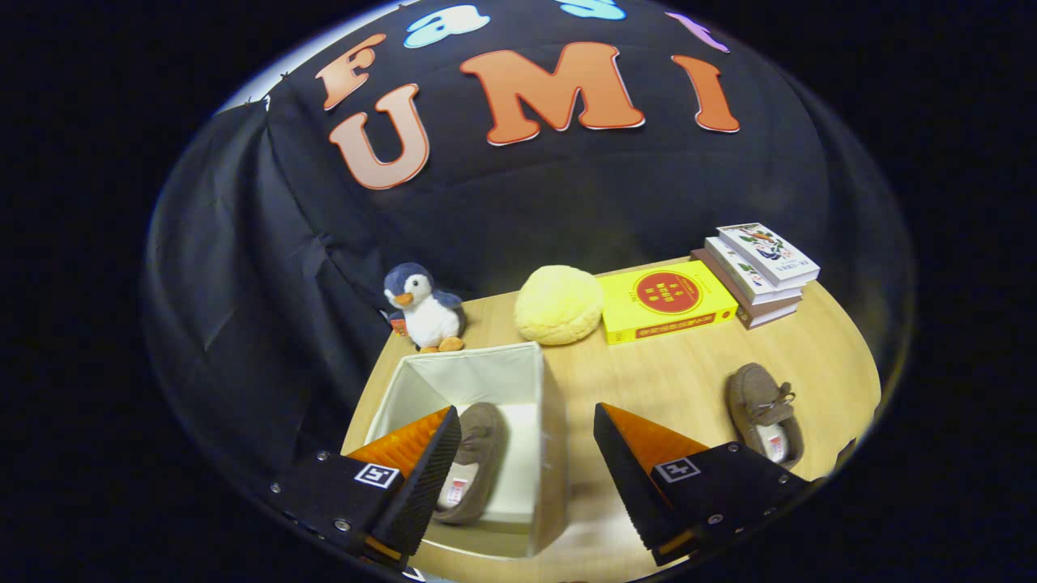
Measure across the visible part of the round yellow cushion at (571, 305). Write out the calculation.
Real size ≈ 15.8 cm
Opposite edges: (514, 305), (604, 305)
Size in pixels = 604 − 514 = 90 px
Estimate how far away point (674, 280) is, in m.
0.491
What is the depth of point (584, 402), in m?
0.376
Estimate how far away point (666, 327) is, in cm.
42.5
